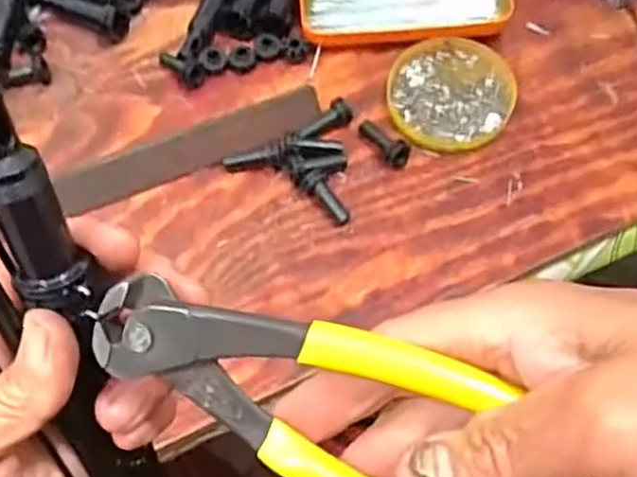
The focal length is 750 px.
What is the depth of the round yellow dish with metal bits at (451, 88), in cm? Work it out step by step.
Opposite edges: (385, 95), (517, 95)
Physical size ≈ 8.8 cm
Apparent size = 517 - 385 = 132 px
Depth = focal length * physical size / apparent size = 750 * 8.8 / 132 = 50.0 cm
